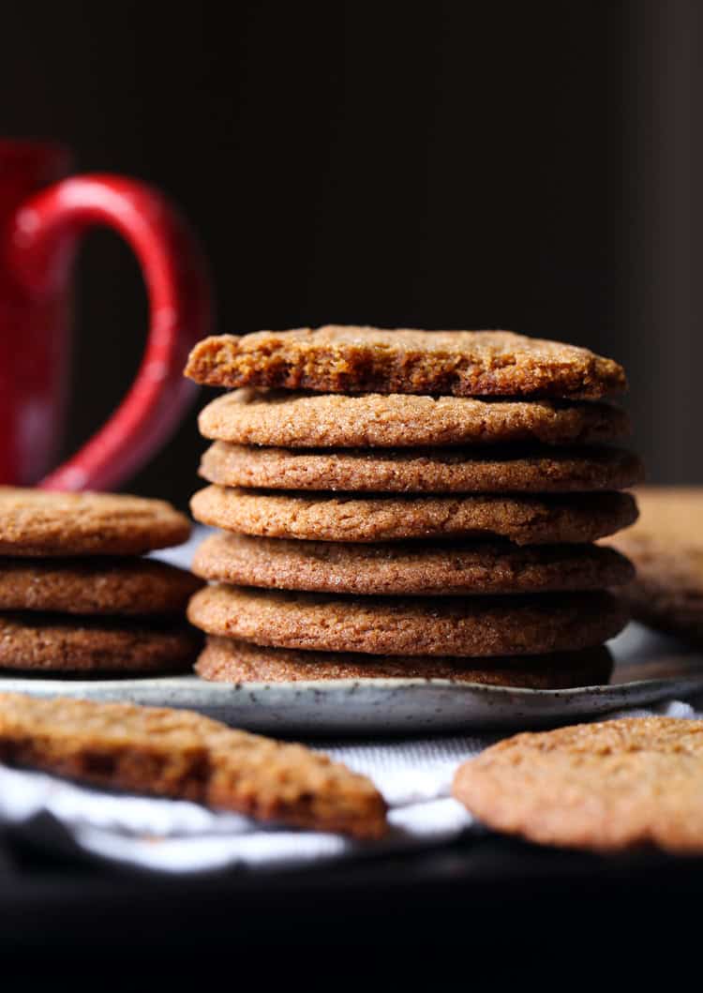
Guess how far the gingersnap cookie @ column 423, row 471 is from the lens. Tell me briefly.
33.3 centimetres, roughly.
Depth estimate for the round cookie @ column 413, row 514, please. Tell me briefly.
About 33.5 centimetres from the camera.
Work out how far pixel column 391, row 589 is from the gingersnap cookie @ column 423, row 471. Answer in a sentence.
It comes to 2.0 centimetres.
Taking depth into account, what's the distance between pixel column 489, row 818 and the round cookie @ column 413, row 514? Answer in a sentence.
I'd say 6.7 centimetres.
